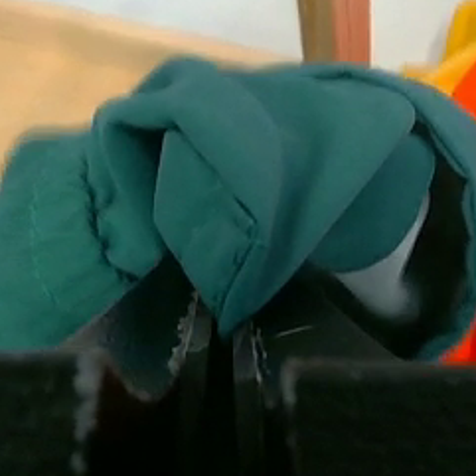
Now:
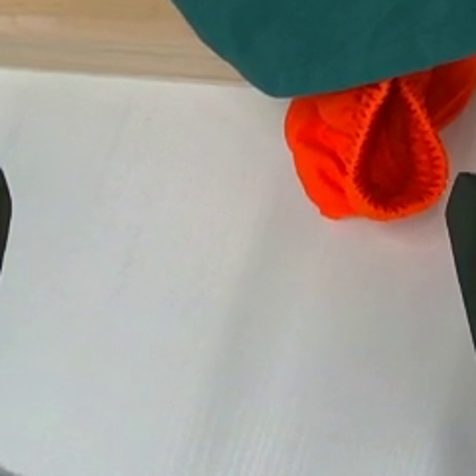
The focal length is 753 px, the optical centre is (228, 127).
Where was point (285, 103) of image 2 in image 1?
hidden
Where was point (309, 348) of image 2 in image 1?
out of view
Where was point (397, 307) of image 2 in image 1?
out of view
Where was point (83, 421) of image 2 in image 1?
out of view
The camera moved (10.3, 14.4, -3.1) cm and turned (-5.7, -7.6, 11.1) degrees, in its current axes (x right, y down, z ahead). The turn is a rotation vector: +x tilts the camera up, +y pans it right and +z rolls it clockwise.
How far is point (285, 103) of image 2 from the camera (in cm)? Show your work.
In image 1: hidden, so can't triangulate
Estimated depth ≈ 47.3 cm
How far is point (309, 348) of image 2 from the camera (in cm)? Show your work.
In image 1: out of view, so can't triangulate
Estimated depth ≈ 40.9 cm
